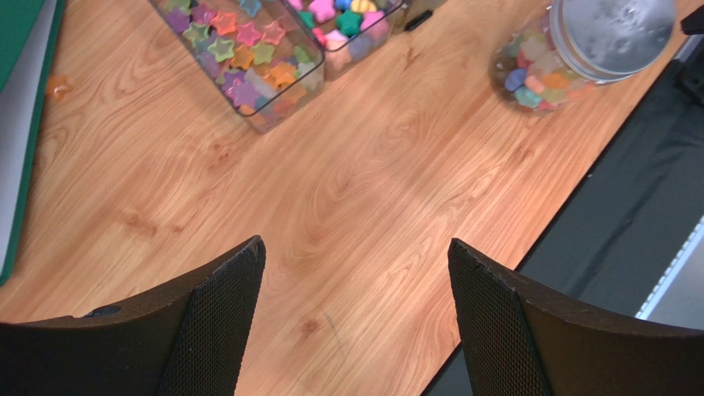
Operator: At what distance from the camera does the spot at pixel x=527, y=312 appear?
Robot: 0.082 meters.
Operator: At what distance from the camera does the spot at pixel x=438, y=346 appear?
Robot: 0.323 meters.
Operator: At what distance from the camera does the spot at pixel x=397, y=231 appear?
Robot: 0.325 meters.
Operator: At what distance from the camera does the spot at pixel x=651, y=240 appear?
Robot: 0.346 meters.
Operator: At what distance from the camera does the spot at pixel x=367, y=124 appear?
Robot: 0.328 meters.
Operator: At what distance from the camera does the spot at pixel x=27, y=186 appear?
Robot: 0.284 meters.
